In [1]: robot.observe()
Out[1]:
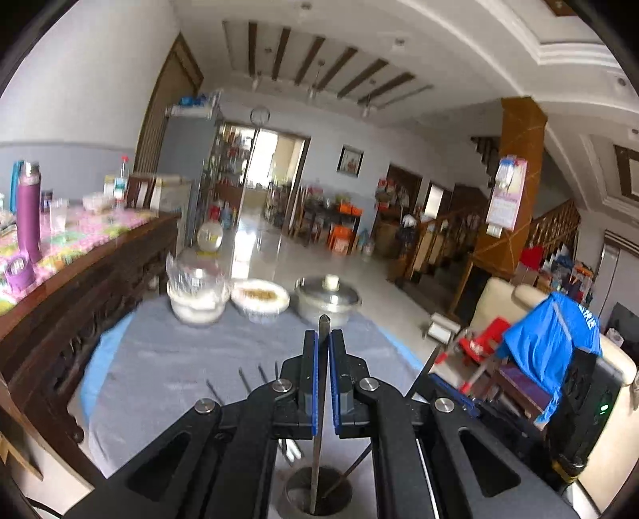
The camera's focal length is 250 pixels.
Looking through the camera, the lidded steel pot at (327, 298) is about seventy-three centimetres away.
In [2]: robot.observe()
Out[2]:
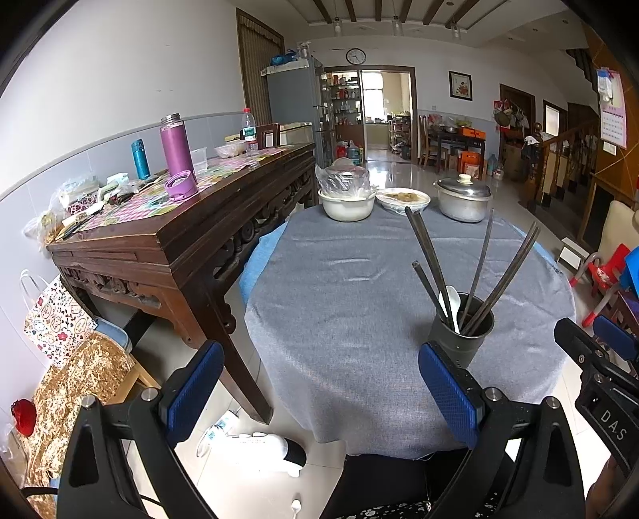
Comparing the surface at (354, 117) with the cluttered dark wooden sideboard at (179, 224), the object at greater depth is the surface at (354, 117).
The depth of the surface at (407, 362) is thirty-three centimetres.
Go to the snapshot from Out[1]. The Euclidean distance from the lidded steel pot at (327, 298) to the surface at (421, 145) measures five hundred seventy-four centimetres.
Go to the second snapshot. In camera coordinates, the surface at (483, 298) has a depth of forty-one centimetres.
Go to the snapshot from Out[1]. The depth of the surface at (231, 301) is seventy-six centimetres.
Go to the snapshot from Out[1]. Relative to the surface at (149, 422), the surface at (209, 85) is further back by two hundred sixty-nine centimetres.
